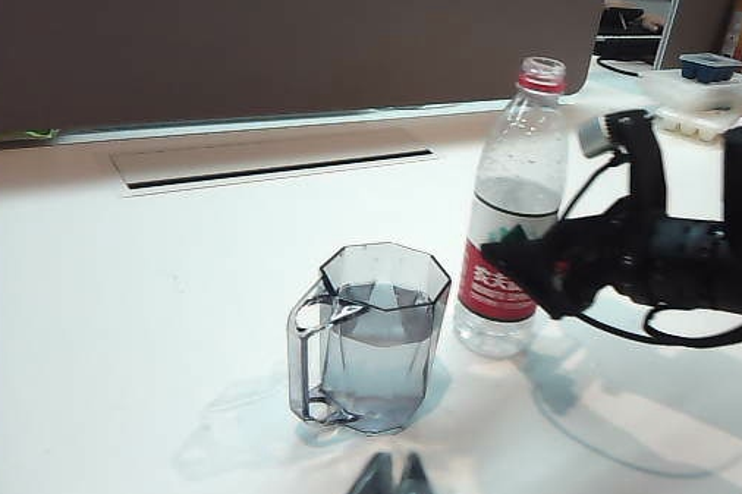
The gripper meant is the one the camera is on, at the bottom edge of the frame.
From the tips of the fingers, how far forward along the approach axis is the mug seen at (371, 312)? About 24.6 centimeters.
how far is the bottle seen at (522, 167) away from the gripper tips About 37.3 centimeters.
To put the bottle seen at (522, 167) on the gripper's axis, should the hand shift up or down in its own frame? Down.
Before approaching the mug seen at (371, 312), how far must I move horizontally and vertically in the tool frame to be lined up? 4.5 centimeters to the left, then 16.0 centimeters down.
